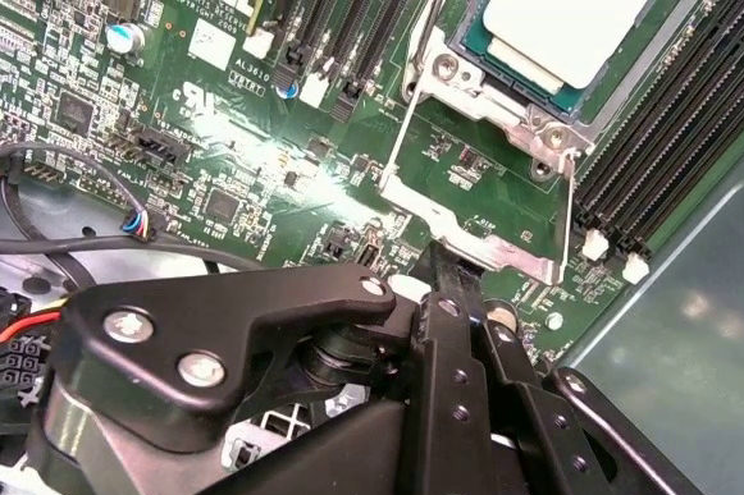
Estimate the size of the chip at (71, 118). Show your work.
Actual size ≈ 1.2 cm
Edge pixels: (66, 129), (81, 99)
Size in the image = √((81 − 66)² + (129 − 99)²) = 34 px
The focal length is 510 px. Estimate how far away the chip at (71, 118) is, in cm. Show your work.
Distance = focal length × actual size / size in the image = 510 × 1.2 / 34 = 18.0 cm
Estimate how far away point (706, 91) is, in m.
0.176
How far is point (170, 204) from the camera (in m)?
0.198
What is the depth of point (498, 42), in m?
0.163
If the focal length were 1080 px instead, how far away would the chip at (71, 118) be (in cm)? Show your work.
Distance = focal length × actual size / size in the image = 1080 × 1.2 / 34 = 38.1 cm
